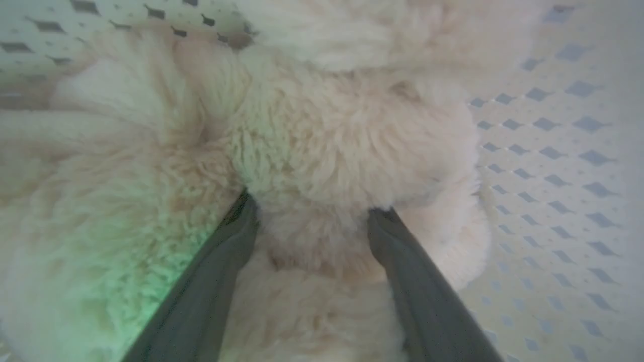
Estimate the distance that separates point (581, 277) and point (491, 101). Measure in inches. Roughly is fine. 8
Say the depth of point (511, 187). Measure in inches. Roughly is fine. 8
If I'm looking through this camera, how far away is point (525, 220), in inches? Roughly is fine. 8
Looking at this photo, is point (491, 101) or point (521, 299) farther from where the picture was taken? point (521, 299)
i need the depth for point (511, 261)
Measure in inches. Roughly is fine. 8
